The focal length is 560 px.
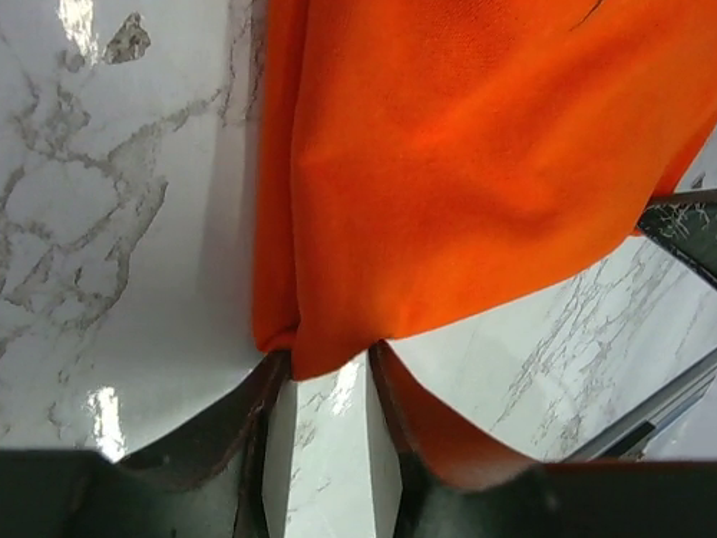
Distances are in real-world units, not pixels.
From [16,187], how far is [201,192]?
33 millimetres

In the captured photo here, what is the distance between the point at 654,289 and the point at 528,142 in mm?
236

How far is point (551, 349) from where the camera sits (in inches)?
11.10

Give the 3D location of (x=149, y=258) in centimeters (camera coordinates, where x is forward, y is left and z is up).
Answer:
(10.9, 4.1, 0.2)

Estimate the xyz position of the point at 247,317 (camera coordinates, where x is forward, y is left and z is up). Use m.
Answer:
(0.135, 0.027, -0.012)

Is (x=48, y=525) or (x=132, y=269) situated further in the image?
(x=132, y=269)

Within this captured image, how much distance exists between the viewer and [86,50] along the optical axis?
0.08 metres

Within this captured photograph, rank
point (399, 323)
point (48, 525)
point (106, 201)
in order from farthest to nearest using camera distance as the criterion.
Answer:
1. point (399, 323)
2. point (106, 201)
3. point (48, 525)

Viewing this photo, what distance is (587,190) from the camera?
0.614 ft

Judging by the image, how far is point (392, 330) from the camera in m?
0.16

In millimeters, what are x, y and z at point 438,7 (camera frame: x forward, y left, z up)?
(114, -16, 52)

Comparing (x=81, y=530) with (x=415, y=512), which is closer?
(x=81, y=530)

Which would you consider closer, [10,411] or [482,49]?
[10,411]

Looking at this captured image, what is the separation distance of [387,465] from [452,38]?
0.09m

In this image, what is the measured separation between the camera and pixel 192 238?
0.11m

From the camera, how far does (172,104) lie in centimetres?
9.7

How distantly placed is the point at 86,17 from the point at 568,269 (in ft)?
0.59

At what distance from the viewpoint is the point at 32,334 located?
100 millimetres

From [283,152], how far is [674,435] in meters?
0.80

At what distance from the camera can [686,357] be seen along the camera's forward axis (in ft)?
1.74

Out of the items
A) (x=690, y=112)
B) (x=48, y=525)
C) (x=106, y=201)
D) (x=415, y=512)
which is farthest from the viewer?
(x=690, y=112)

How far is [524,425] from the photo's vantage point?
317 millimetres

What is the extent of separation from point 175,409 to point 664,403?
57.5cm
